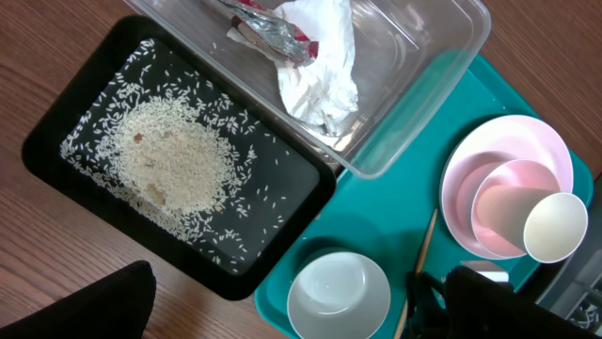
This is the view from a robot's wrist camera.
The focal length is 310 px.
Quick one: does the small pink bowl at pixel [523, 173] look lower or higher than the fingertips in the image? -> Higher.
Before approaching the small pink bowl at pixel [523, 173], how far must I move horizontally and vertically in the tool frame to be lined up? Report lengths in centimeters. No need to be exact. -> 27 cm right / 9 cm down.
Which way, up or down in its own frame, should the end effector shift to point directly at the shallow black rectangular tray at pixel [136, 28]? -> Up.
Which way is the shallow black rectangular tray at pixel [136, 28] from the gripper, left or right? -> Left.
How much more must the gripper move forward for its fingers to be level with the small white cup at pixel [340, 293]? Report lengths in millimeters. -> 210 mm.
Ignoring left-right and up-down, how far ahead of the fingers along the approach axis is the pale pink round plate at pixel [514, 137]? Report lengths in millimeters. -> 297 mm.
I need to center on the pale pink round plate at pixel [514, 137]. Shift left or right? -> Right.
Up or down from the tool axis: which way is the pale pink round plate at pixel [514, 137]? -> Down.
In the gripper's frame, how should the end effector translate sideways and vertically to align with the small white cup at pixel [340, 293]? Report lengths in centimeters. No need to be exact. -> 5 cm right / 24 cm down.
